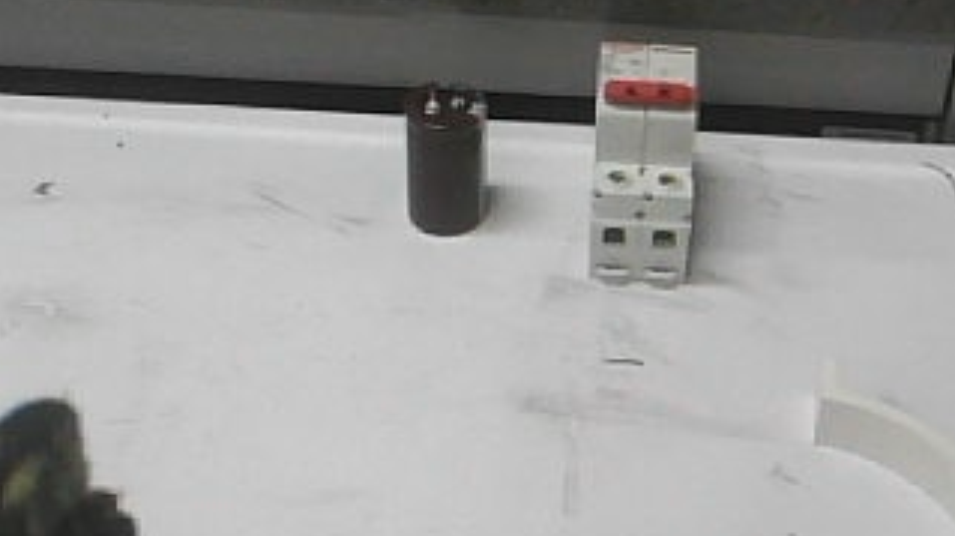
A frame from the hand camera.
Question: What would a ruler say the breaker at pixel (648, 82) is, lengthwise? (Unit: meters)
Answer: 0.084 meters

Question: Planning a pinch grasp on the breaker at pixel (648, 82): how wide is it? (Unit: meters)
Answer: 0.034 meters

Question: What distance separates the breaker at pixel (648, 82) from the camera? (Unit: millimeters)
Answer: 512 millimeters

